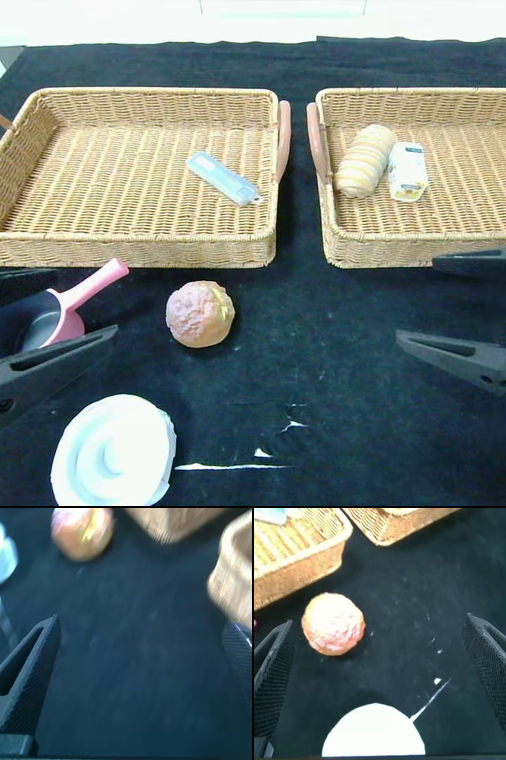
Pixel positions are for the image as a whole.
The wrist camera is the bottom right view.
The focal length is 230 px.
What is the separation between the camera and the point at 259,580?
0.763 feet

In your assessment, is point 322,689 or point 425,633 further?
point 425,633

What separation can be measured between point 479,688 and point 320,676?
0.22 meters

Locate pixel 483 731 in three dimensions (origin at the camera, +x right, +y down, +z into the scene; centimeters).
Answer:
(13.5, 12.7, 30.6)

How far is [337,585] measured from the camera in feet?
1.07

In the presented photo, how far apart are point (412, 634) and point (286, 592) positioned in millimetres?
184

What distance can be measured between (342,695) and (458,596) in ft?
0.86

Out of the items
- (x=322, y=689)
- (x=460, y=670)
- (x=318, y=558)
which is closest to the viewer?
(x=322, y=689)

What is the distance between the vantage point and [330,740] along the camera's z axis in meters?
0.21

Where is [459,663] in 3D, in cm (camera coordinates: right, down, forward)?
(11.5, 4.3, 34.0)

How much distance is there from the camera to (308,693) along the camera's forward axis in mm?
253

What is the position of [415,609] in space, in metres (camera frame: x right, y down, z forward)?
(0.054, -0.037, 0.355)

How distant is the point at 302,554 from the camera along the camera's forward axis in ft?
0.82

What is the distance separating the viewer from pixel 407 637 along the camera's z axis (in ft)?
1.08

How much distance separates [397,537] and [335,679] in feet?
0.90

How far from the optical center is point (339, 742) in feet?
0.69

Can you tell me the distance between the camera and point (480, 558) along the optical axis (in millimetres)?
463

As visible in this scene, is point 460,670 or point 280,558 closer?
point 280,558

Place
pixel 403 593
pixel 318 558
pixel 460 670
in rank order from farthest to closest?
pixel 403 593 > pixel 460 670 > pixel 318 558

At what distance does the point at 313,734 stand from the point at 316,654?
0.297ft

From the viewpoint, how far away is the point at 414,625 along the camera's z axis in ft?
1.12

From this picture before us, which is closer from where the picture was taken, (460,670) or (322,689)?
(322,689)

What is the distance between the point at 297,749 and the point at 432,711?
0.17 metres
